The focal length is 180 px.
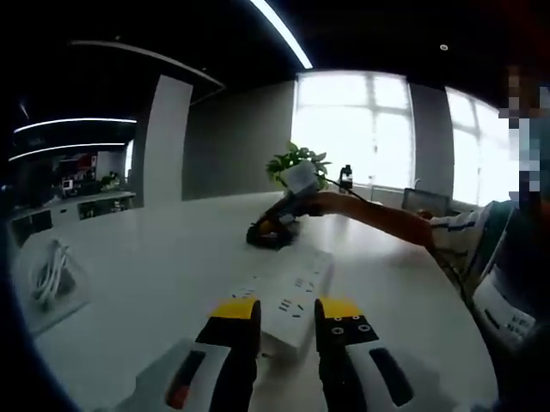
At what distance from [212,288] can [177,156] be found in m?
2.915

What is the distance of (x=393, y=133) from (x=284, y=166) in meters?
1.875

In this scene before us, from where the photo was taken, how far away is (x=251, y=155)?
2608mm

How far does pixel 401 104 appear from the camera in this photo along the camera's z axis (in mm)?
1752

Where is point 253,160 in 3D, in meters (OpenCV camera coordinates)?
(-0.428, -0.797, 2.606)

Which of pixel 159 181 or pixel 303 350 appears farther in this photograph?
pixel 159 181

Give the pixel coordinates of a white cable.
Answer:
[51, 273]

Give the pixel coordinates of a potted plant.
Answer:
[296, 161]

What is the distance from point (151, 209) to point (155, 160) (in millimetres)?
2057

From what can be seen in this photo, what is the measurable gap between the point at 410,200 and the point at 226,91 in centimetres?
324.9

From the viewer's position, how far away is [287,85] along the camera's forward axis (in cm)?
227.3

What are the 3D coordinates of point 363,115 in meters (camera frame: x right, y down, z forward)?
(1.089, -1.336, 2.007)

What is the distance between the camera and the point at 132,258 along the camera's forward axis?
240 millimetres

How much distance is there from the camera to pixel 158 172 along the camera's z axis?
2163 millimetres

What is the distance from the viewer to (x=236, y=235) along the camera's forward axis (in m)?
0.441

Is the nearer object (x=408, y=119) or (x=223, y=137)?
(x=408, y=119)

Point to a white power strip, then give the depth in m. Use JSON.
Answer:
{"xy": [296, 292], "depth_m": 0.180}

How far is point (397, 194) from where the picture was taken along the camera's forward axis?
197.1cm

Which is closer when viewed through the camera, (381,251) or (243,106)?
(381,251)

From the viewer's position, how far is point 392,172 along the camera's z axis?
6.546 feet
